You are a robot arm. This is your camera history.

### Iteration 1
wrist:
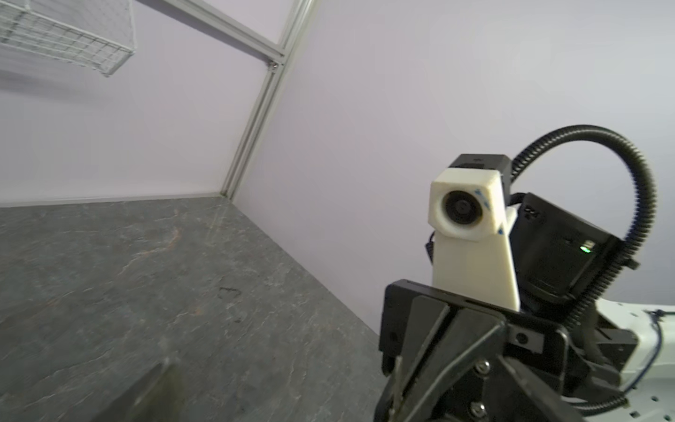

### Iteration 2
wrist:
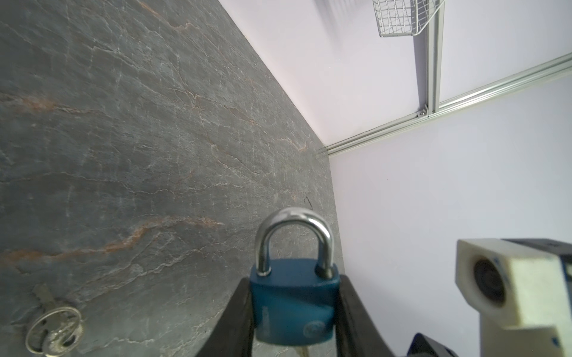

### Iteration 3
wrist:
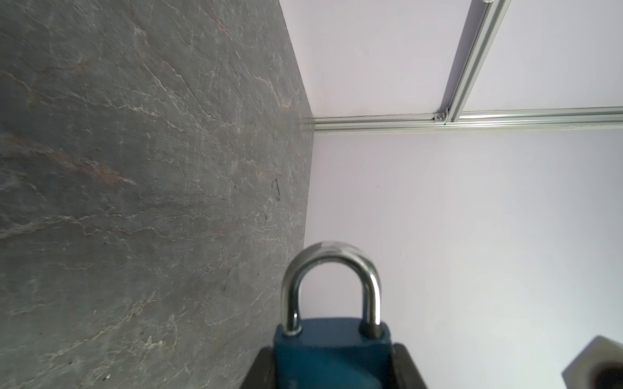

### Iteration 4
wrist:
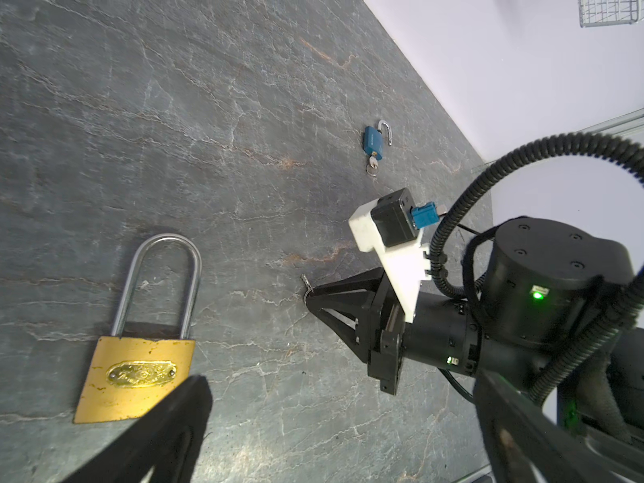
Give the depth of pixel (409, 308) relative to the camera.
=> approximately 0.210 m
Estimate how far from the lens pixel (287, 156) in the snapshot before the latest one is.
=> approximately 0.546 m
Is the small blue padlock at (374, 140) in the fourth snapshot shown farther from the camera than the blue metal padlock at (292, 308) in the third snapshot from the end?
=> yes
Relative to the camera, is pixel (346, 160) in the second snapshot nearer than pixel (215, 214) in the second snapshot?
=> no
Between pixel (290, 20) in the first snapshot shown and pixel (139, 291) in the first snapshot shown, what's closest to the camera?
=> pixel (139, 291) in the first snapshot shown
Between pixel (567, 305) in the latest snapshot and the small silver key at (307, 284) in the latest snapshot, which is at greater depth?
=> the small silver key at (307, 284) in the latest snapshot
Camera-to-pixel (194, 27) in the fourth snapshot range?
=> approximately 0.258 m
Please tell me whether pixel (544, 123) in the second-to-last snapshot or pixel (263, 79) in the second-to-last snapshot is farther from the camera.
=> pixel (544, 123) in the second-to-last snapshot
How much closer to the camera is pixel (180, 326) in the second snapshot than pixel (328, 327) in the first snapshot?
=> 0.445 m
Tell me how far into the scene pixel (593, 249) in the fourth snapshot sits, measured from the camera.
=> approximately 0.150 m
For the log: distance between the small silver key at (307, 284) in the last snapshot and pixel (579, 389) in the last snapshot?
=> approximately 0.226 m
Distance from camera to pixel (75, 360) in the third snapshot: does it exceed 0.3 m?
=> no
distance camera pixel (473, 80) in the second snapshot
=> approximately 0.625 m
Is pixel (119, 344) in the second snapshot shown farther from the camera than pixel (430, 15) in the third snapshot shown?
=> no
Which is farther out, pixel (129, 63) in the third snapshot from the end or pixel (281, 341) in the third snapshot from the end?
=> pixel (129, 63) in the third snapshot from the end
